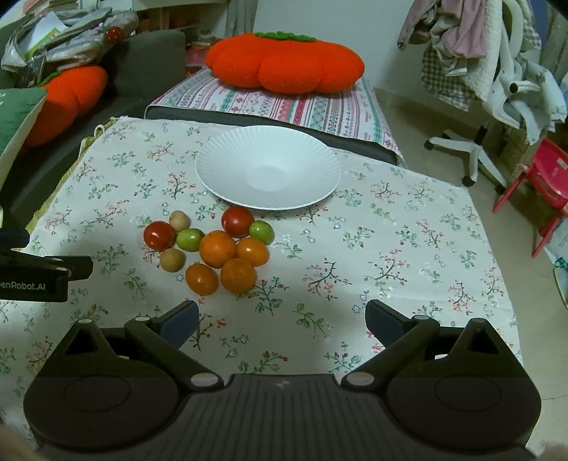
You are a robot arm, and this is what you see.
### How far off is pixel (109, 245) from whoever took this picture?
about 29.1cm

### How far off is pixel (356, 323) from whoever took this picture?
about 26.9cm

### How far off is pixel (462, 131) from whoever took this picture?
about 153.3cm

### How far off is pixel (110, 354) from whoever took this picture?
about 5.8cm

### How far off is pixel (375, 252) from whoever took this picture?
about 33.7cm

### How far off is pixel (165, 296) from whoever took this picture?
about 26.3cm

